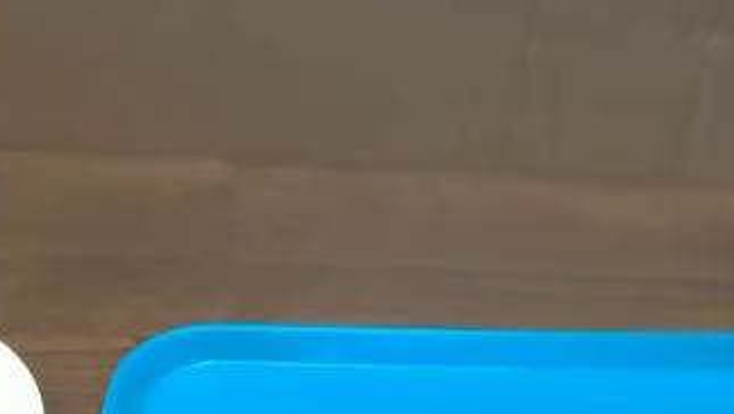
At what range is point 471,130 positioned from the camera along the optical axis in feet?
2.033

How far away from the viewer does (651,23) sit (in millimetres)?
594

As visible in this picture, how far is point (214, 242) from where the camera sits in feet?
1.583

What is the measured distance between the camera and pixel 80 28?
0.561 m

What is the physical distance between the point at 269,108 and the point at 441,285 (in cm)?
22.7

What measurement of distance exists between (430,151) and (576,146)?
0.395 ft

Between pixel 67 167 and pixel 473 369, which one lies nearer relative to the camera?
pixel 473 369

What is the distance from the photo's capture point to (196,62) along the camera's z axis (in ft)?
1.899

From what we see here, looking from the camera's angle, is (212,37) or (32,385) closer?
(32,385)

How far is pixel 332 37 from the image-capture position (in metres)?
0.580

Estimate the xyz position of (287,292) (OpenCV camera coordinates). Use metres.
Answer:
(-0.048, 0.051, 0.437)

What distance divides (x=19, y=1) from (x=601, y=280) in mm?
464

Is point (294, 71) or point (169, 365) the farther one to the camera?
point (294, 71)

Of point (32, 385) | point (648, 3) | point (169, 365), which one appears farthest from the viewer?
point (648, 3)

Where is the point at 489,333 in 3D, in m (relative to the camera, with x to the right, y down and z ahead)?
(0.064, 0.067, 0.393)

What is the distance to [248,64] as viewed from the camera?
1.912ft

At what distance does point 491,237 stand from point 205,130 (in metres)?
0.248

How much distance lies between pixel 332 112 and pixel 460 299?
22.1 cm

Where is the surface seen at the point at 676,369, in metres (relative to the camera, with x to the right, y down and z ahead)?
(0.163, 0.087, 0.400)

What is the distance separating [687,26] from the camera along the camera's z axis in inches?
23.52

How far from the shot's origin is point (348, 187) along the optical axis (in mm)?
573

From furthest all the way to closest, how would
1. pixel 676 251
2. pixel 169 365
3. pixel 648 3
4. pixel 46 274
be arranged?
pixel 648 3
pixel 676 251
pixel 46 274
pixel 169 365

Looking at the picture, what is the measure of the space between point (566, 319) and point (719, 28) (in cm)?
30.1
